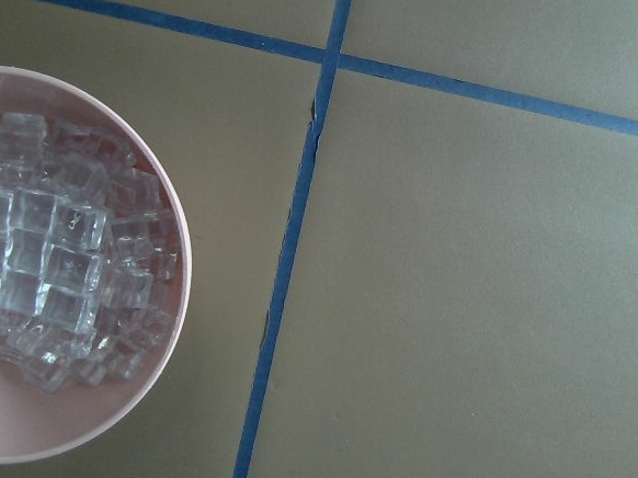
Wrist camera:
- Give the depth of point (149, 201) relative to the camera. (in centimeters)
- 30.1 centimeters.
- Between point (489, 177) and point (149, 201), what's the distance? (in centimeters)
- Looks like 22.7 centimeters.
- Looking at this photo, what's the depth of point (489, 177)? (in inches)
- 13.9 inches from the camera.
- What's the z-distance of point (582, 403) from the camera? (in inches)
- Point (582, 403) sits about 14.4 inches away.
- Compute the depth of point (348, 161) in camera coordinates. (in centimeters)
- Approximately 35.1 centimeters.
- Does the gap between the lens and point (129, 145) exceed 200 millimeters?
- yep
